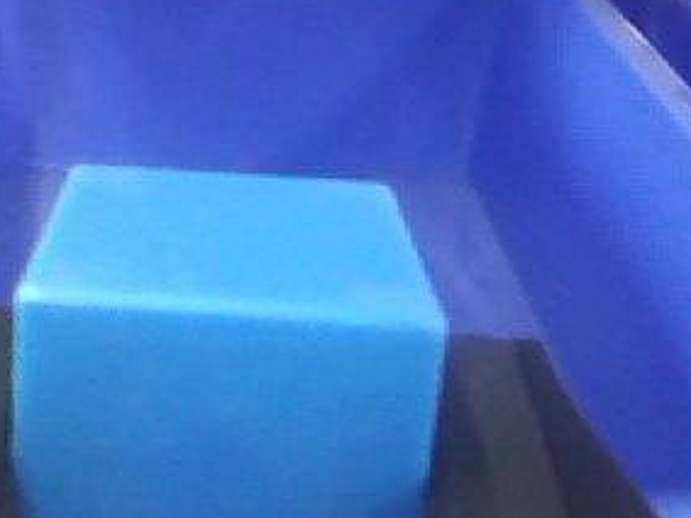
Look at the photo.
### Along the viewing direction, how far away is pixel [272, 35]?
Approximately 68.9 centimetres

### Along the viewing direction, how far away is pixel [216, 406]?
Approximately 9.9 centimetres

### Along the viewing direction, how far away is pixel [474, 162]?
Approximately 72.8 centimetres

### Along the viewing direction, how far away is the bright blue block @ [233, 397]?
Approximately 9.9 centimetres

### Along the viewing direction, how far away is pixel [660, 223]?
Approximately 49.6 centimetres

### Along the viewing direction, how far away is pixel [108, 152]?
Approximately 71.5 centimetres

